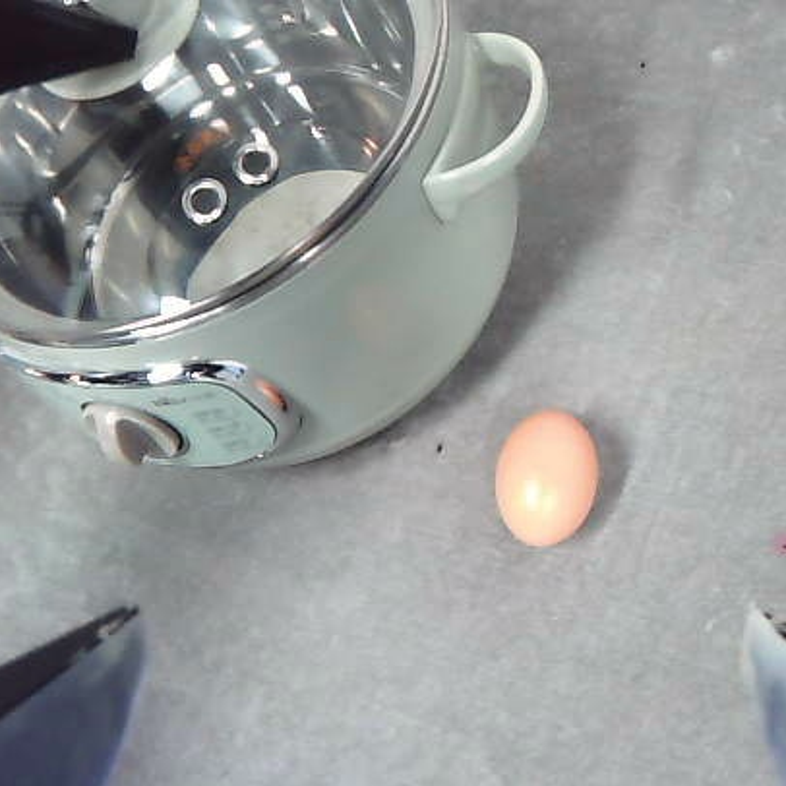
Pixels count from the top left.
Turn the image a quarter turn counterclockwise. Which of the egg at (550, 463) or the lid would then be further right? The egg.
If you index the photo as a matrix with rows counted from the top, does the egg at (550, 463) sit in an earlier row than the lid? No.
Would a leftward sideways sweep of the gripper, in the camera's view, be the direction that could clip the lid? Yes.
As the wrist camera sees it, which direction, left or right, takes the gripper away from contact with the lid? Right.
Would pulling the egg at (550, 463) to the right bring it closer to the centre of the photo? No.
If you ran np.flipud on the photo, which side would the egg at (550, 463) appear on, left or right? Right.
